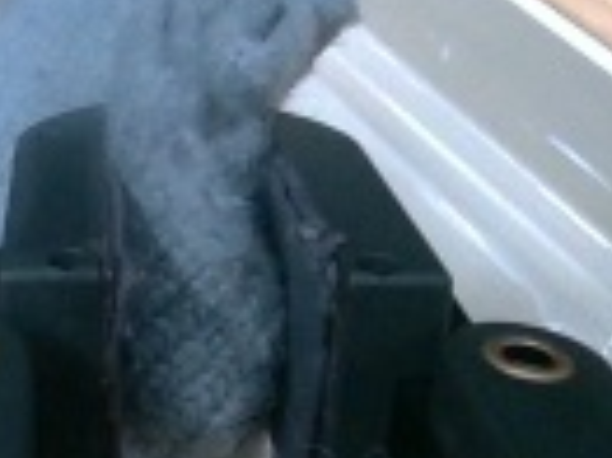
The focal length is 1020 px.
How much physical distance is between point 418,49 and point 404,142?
0.088ft

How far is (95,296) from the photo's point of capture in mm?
72

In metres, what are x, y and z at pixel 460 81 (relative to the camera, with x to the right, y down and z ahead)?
(0.040, -0.040, 0.290)

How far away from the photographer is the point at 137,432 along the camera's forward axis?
0.284 feet

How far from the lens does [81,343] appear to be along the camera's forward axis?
73mm

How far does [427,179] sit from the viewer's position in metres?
0.288

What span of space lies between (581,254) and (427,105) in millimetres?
57

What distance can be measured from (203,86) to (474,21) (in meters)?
0.186

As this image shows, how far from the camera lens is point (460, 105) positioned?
0.295 meters

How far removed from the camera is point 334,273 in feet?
0.259

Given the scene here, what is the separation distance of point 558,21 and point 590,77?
1.5 cm

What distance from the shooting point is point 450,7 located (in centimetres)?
27.4

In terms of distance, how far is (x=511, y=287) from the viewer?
0.273 metres

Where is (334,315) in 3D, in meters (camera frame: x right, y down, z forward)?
(0.002, 0.006, 0.078)

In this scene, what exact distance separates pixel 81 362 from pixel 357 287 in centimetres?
2.1

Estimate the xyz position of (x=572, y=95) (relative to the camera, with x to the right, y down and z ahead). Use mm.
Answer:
(61, -32, 260)

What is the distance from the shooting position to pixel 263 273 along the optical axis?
0.292ft
